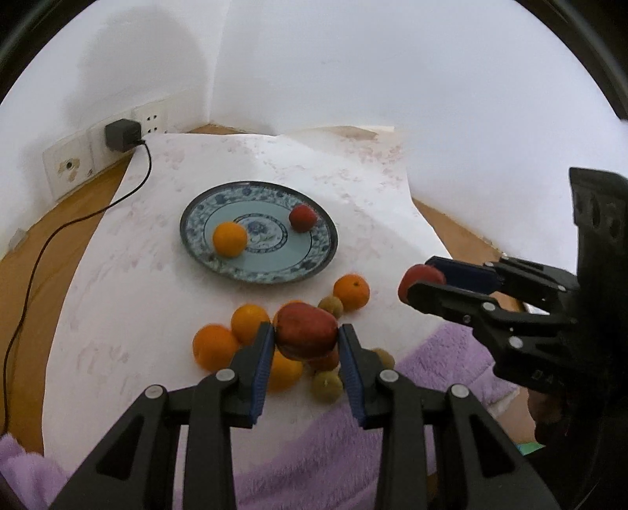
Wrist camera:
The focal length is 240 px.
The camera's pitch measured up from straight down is 47 deg.
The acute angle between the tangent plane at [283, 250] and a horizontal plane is 2 deg.
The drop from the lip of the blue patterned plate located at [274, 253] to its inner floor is 14 millimetres.
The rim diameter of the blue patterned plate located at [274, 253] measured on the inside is 163 millimetres.
